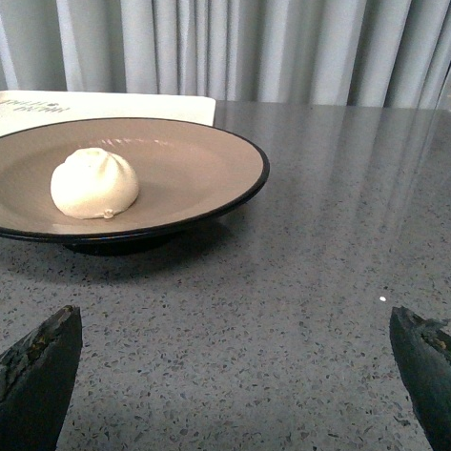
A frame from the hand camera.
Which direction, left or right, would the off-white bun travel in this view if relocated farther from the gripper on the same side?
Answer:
left
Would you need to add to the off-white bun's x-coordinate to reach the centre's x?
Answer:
yes
